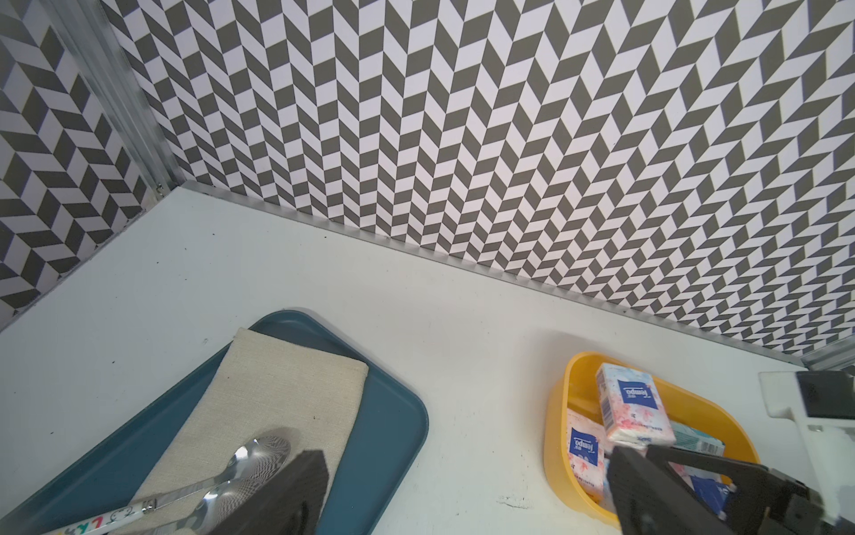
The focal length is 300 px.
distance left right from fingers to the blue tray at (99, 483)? Left by 29.2 cm.
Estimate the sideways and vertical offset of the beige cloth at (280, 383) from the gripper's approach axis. Left by 17.4 cm, down by 14.3 cm.
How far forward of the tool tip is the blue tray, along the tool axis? 8.8 cm.
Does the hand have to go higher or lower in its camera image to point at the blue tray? Down.
